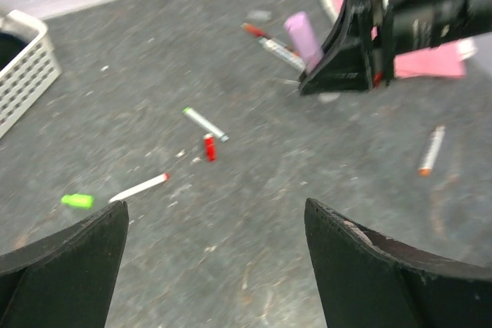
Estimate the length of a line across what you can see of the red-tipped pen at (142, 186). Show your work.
Real size ~ 8.7 cm
Opposite edges: (108, 202), (169, 175)
Size in the image = sqrt((169 - 108)**2 + (202 - 175)**2) = 67 px
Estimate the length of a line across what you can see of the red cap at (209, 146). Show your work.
Real size ~ 3.9 cm
Opposite edges: (208, 134), (211, 160)
Size in the image = sqrt((211 - 208)**2 + (160 - 134)**2) = 26 px
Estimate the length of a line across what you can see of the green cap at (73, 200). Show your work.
Real size ~ 4.1 cm
Opposite edges: (61, 199), (93, 202)
Size in the image = sqrt((93 - 61)**2 + (202 - 199)**2) = 32 px
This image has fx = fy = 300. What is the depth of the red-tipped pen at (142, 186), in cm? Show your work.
Depth = focal length * real size / size in the image = 300 * 8.7 / 67 = 39.0 cm
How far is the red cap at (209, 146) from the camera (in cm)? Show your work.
Depth = focal length * real size / size in the image = 300 * 3.9 / 26 = 45.0 cm
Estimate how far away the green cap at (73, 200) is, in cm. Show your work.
Depth = focal length * real size / size in the image = 300 * 4.1 / 32 = 38.4 cm
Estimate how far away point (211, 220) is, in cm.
40.3
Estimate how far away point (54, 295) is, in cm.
8.1
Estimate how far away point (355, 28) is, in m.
0.28
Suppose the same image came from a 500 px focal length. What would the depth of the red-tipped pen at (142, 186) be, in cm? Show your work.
Depth = focal length * real size / size in the image = 500 * 8.7 / 67 = 64.9 cm
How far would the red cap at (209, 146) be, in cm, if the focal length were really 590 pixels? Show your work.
Depth = focal length * real size / size in the image = 590 * 3.9 / 26 = 88.5 cm
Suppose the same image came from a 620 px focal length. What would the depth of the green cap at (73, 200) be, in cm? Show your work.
Depth = focal length * real size / size in the image = 620 * 4.1 / 32 = 79.4 cm
